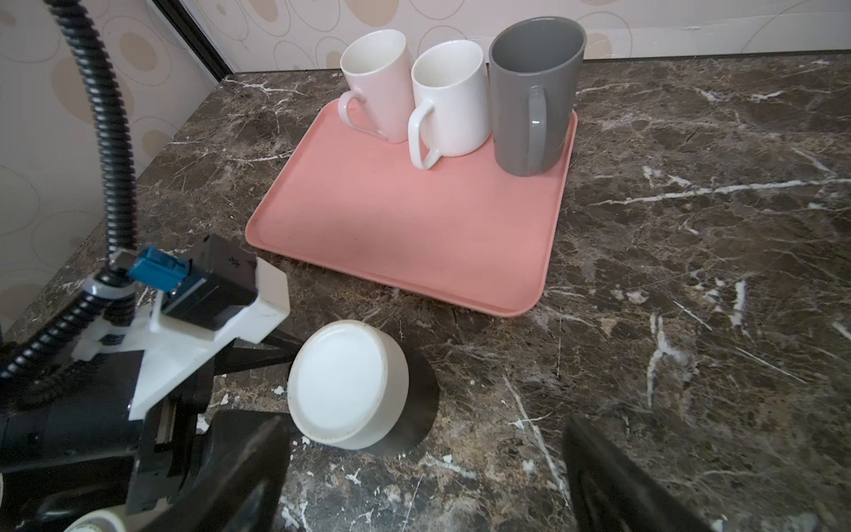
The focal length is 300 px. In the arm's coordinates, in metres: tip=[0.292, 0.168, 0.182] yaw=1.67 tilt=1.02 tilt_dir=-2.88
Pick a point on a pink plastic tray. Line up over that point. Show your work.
Pink plastic tray: at (447, 233)
Spot straight below the gripper: (475, 443)
Error right in the picture ≈ -0.012 m
Error up in the picture ≈ 0.189 m
Picture right, in the arm's axes = (cos(yaw), sin(yaw)) = (cos(1.67), sin(1.67)) = (-0.099, 0.995)
Picture up, in the arm's axes = (-sin(yaw), cos(yaw)) = (-0.995, -0.099)
Move = error right × picture right + error up × picture up = -0.012 × (-0.099, 0.995) + 0.189 × (-0.995, -0.099) = (-0.187, -0.031) m
Target = tip + move = (0.292, 0.168) + (-0.187, -0.031) = (0.105, 0.137) m
Length of the move = √((-0.187)² + (-0.031)²) = 0.190 m
Lined up before moving (within 0.02 m)? 0.190 ≥ 0.02, so no
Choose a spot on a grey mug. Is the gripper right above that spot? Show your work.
Grey mug: at (539, 48)
Spot straight below the gripper: (475, 443)
Error right in the picture ≈ 0.098 m
Error up in the picture ≈ 0.303 m
Picture right, in the arm's axes = (cos(yaw), sin(yaw)) = (cos(1.67), sin(1.67)) = (-0.099, 0.995)
Picture up, in the arm's axes = (-sin(yaw), cos(yaw)) = (-0.995, -0.099)
Move = error right × picture right + error up × picture up = 0.098 × (-0.099, 0.995) + 0.303 × (-0.995, -0.099) = (-0.311, 0.068) m
Target = tip + move = (0.292, 0.168) + (-0.311, 0.068) = (-0.019, 0.236) m
Length of the move = √((-0.311)² + 0.068²) = 0.318 m
Lined up (within 0.02 m)? 0.318 ≥ 0.02, so no
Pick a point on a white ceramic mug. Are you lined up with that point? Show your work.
White ceramic mug: at (450, 117)
Spot straight below the gripper: (475, 443)
Error right in the picture ≈ 0.006 m (measured parallel to the ground, though from here the point appears left of the landing spot)
Error up in the picture ≈ 0.290 m
Picture right, in the arm's axes = (cos(yaw), sin(yaw)) = (cos(1.67), sin(1.67)) = (-0.099, 0.995)
Picture up, in the arm's axes = (-sin(yaw), cos(yaw)) = (-0.995, -0.099)
Move = error right × picture right + error up × picture up = 0.006 × (-0.099, 0.995) + 0.290 × (-0.995, -0.099) = (-0.289, -0.023) m
Target = tip + move = (0.292, 0.168) + (-0.289, -0.023) = (0.003, 0.145) m
Length of the move = √((-0.289)² + (-0.023)²) = 0.290 m
Lined up (within 0.02 m)? 0.290 ≥ 0.02, so no
